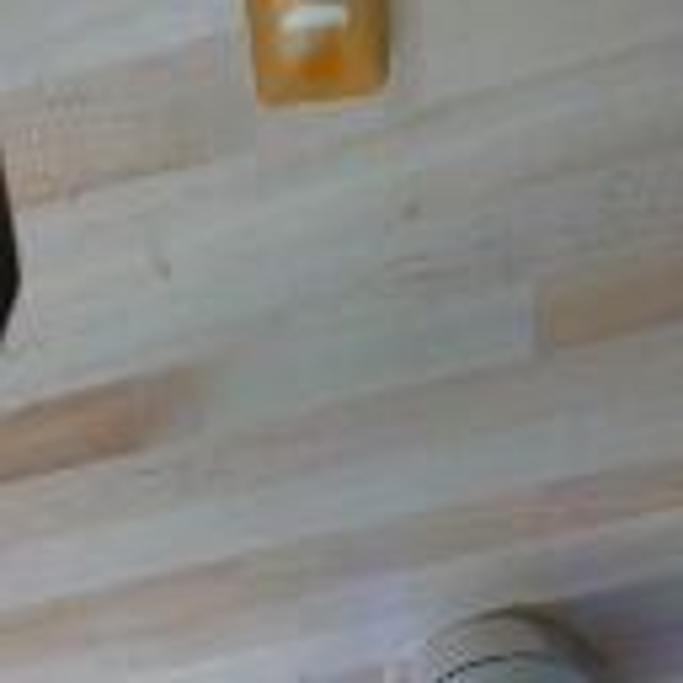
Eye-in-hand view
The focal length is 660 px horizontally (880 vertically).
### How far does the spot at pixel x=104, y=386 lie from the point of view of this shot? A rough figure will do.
Roughly 331 mm

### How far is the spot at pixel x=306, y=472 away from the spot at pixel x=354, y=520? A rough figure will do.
Roughly 41 mm

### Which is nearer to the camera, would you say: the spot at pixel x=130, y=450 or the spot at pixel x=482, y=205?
The spot at pixel x=482, y=205

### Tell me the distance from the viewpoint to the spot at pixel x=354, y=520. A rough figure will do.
Roughly 385 mm

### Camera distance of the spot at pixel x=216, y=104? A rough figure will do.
Roughly 267 mm

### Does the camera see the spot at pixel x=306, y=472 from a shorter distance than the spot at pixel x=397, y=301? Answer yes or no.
No

